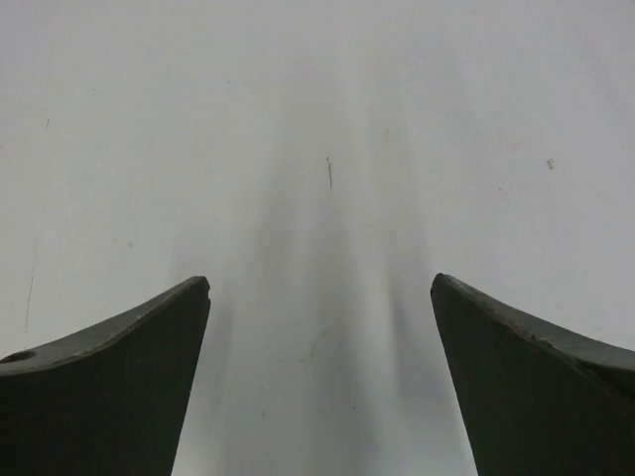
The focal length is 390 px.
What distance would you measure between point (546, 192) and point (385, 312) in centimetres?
12.3

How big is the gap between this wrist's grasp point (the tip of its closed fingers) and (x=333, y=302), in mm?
70

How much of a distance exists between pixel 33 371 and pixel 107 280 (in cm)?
19.6

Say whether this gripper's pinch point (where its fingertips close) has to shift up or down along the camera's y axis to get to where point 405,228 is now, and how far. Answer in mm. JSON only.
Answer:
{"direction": "up", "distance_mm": 24}

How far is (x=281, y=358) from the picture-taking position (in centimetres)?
20.7

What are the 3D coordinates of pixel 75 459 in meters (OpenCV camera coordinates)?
(-0.047, 0.042, 0.074)

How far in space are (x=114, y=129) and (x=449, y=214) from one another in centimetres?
25.7

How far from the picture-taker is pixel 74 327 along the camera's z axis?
0.228 meters

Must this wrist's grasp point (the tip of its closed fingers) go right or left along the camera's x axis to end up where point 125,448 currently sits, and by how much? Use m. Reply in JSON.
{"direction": "left", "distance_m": 0.044}

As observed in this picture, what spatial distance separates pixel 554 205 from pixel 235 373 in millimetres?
206

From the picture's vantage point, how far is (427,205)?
238 mm

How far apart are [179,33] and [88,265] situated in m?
0.225

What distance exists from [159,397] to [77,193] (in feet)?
0.741

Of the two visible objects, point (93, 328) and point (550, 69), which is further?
point (550, 69)

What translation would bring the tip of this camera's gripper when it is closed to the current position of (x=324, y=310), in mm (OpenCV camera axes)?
(3, 22, 66)

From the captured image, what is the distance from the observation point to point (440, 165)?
25.0cm

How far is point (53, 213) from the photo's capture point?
0.882ft

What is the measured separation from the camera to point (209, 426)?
0.641ft

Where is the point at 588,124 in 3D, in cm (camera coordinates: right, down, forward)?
(17.4, -7.6, 25.0)

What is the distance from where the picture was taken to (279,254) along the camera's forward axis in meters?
0.234

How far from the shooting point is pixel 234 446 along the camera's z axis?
19.0 cm

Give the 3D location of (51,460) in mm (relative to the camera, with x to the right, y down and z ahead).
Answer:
(-48, 39, 68)

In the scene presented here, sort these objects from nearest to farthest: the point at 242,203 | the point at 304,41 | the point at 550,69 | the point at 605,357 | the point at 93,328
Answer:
the point at 605,357
the point at 93,328
the point at 242,203
the point at 550,69
the point at 304,41

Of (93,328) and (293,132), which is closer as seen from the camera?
(93,328)

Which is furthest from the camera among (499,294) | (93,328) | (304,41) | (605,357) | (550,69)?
(304,41)

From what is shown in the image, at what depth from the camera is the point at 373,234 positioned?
233 mm

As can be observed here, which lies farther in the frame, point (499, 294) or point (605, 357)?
point (499, 294)
